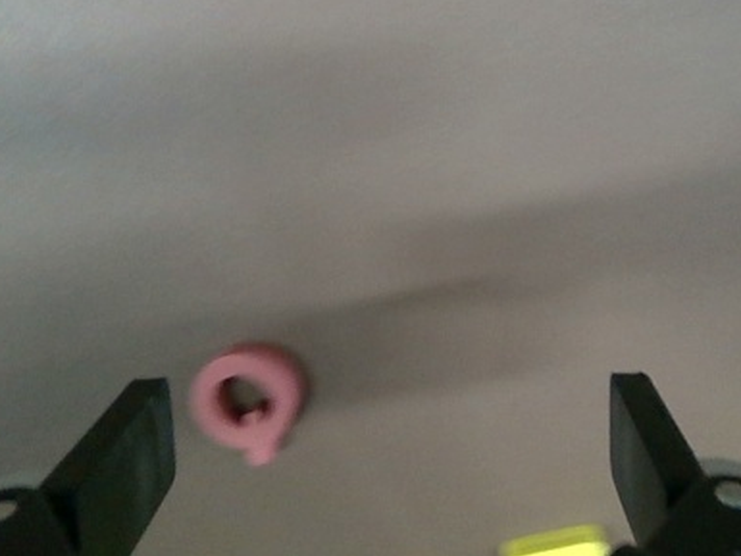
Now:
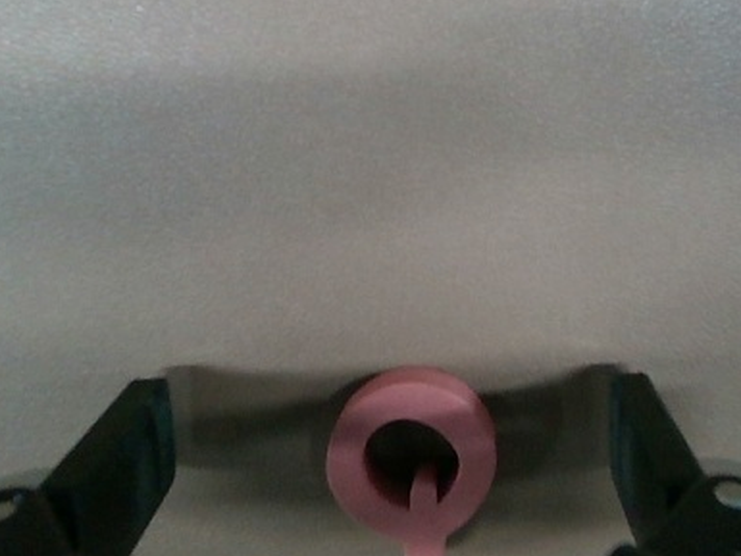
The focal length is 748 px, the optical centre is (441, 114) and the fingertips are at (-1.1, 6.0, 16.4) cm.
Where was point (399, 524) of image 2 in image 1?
[239, 437]
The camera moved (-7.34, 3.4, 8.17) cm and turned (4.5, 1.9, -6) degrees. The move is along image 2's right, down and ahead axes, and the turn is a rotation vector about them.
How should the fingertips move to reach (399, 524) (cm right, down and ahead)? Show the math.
Match in image 1: (239, 437)
Lens distortion: small
Without the rotation = (239, 437) rotated by (-4.5, -1.9, 6) degrees = (166, 487)
Shift in x = 166 - 399 = -233 px
Pixels from centre = 166 - 441 = -275 px
Depth = (focal length * move right - pixels from centre * move ahead) / shift = (748 * (-7.34) - (-275) * 8.17) / (-233) = (-5490.32 - (-2246.75)) / (-233) = -3243.57 / (-233) = 13.9 cm
Right of the camera = (x - centre x) * depth / focal length = (399 - 441) * 13.9 / 748 = -0.8 cm
Down from the camera = (y - centre y) * depth / focal length = (524 - 114) * 13.9 / 748 = 7.6 cm
From the fingertips = (right, down, depth) - fingertips = (-0.8, 7.6, 13.9) - (-1.1, 6.0, 16.4) = (0.3, 1.6, -2.5) cm
Would closing now pinch that exact spot? maybe
